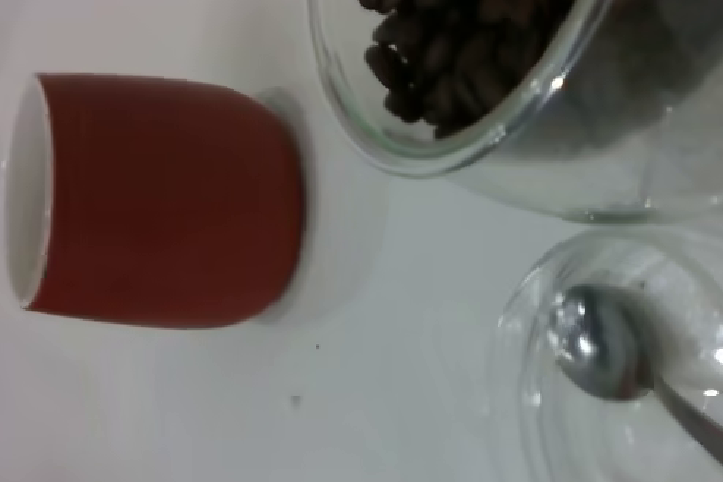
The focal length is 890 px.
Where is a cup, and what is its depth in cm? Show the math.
Position in the image: (154, 192)
Edge pixels: (145, 324), (163, 80)
Size in pixels = √((163 - 145)² + (324 - 80)²) = 245 px
Actual size ≈ 8.7 cm
Depth = focal length · actual size / size in pixels = 890 · 8.7 / 245 = 31.6 cm
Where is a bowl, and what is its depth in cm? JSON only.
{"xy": [678, 104], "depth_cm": 19.1}
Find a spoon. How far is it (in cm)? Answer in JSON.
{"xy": [603, 339], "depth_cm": 21.0}
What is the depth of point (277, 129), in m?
0.336
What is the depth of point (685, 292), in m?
0.196
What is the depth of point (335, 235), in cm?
32.0
